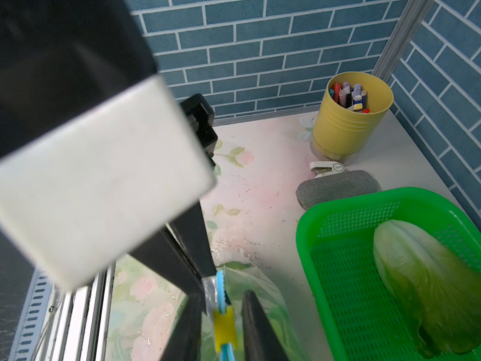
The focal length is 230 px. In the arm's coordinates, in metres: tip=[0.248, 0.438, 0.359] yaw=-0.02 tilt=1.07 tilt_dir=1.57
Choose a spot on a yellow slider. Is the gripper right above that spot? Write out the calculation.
Yellow slider: pixel (224, 329)
Going straight down, the gripper lands at: (224, 331)
Gap right in the picture ≈ 0.003 m
Gap up in the picture ≈ -0.009 m
Picture right, in the arm's axes = (cos(yaw), sin(yaw)) = (cos(-0.02), sin(-0.02)) = (1.000, -0.020)
Picture up, in the arm's axes = (-sin(yaw), cos(yaw)) = (0.020, 1.000)
Move = gap right × picture right + gap up × picture up = 0.003 × (1.000, -0.020) + (-0.009) × (0.020, 1.000) = (0.003, -0.009) m
Goal = tip + move = (0.248, 0.438) + (0.003, -0.009) = (0.251, 0.429) m
Length of the move = √(0.003² + (-0.009)²) = 0.009 m
Lined up (within 0.02 m)? 0.009 < 0.02, so yes
